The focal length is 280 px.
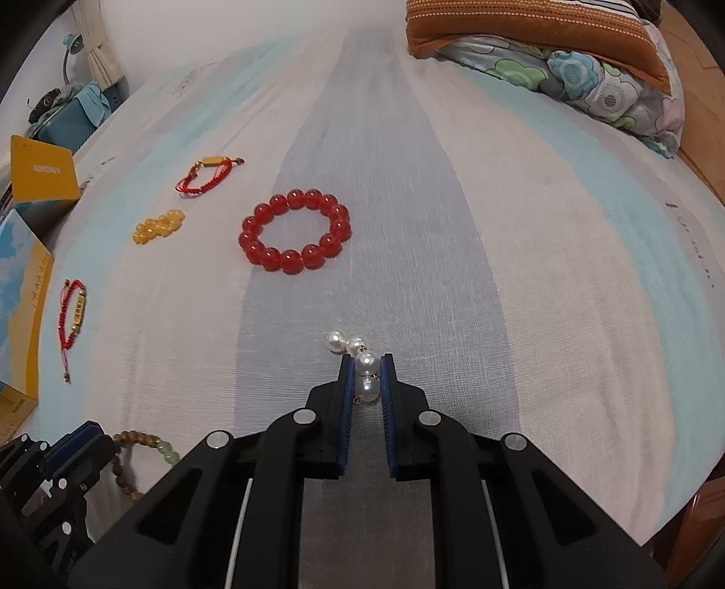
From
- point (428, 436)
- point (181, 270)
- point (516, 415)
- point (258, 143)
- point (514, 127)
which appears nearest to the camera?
point (428, 436)

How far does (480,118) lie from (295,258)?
0.31 metres

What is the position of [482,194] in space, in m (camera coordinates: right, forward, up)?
(0.088, 0.197, 0.079)

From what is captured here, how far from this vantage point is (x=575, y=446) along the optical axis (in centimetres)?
10.4

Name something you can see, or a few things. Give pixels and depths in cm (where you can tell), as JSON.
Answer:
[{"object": "yellow bead bracelet", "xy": [159, 225]}, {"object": "red bead bracelet", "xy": [295, 231]}, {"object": "bedsheet", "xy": [499, 272], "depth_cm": 16.0}]

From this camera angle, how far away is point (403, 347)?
0.457ft

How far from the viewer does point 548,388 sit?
123 mm

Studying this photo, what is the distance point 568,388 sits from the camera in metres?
0.12

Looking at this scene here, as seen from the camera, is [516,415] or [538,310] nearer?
[516,415]

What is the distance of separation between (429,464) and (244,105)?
526 millimetres

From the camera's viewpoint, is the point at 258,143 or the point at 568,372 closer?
the point at 568,372

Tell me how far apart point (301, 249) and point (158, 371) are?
0.12m

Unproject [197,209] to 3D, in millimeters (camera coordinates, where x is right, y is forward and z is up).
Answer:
(-149, 199, 74)

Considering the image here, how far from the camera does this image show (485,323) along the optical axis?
0.14 metres

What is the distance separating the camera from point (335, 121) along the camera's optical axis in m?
0.28

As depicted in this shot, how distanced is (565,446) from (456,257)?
131 mm

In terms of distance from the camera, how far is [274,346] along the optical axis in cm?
14.1

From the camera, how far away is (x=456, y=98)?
33.0cm
